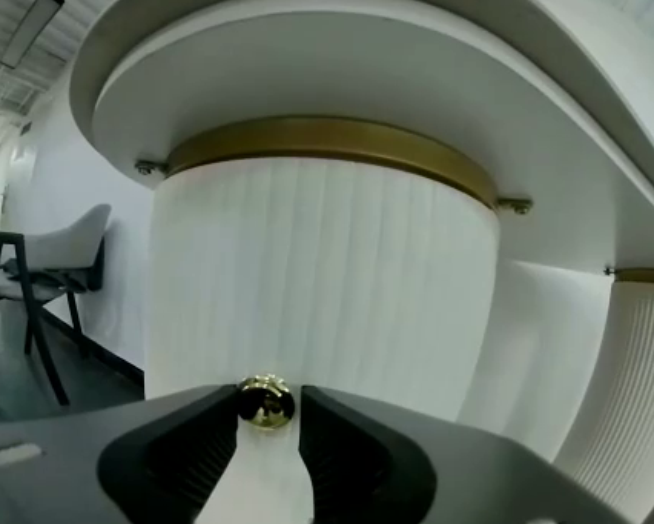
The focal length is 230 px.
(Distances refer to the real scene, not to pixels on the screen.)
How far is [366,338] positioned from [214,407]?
0.073 metres

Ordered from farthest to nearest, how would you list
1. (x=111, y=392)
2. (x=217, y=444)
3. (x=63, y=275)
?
1. (x=111, y=392)
2. (x=63, y=275)
3. (x=217, y=444)

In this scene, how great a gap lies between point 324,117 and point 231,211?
0.214 ft

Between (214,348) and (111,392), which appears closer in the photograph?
(214,348)

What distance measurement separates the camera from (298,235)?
103 millimetres

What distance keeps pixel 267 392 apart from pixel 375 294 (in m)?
0.067

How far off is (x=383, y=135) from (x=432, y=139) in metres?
0.027

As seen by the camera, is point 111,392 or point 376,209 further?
point 111,392

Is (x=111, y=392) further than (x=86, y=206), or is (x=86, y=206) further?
(x=86, y=206)

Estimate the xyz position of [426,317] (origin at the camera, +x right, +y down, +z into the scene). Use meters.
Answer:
(0.050, 0.027, 0.113)

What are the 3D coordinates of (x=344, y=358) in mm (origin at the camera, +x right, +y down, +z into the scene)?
(10, 46, 106)

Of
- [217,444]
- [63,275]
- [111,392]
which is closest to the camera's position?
[217,444]

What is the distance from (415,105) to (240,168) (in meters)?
0.088

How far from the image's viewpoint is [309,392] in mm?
93

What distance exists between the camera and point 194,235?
0.339 feet

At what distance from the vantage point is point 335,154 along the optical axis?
105mm

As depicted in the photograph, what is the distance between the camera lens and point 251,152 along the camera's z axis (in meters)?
0.102

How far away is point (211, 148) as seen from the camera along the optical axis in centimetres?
10.4

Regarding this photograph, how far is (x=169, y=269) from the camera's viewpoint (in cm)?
10.6

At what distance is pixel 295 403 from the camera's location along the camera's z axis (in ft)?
0.316

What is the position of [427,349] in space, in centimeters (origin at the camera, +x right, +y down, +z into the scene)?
(5.3, 4.3, 11.4)

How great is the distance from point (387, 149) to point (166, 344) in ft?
0.519

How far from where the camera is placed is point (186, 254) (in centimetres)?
10.4
